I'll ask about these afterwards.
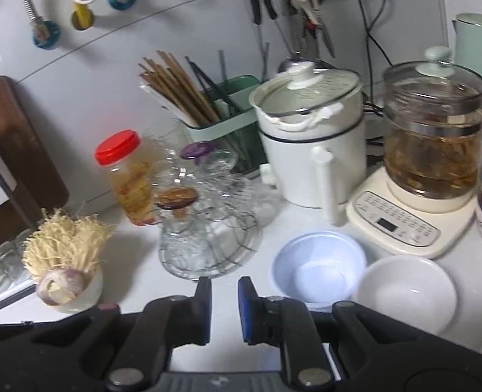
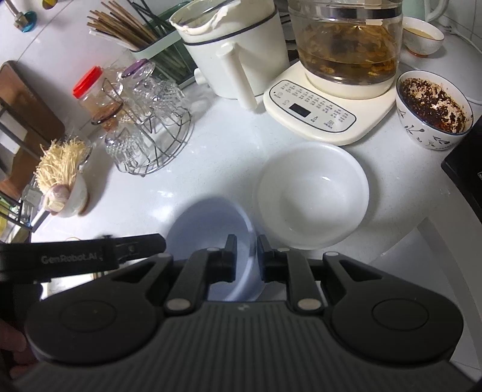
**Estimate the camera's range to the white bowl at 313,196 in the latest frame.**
25.8 centimeters.

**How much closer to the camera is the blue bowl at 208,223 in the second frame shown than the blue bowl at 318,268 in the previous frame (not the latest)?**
22.6 centimeters.

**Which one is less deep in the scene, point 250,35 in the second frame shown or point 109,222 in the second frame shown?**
Point 250,35 in the second frame shown.

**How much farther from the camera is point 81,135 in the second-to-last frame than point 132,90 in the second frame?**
27.7 centimeters.

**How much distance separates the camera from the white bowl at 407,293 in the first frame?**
34.7 centimeters.

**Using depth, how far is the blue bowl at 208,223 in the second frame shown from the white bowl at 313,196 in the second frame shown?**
13.3 centimeters.

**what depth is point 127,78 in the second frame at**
32.9 centimeters.

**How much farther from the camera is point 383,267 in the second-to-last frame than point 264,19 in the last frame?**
8.5 centimeters.

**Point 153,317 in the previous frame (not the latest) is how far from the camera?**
8.0 centimeters.

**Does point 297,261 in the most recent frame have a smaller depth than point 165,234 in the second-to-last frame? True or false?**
True.

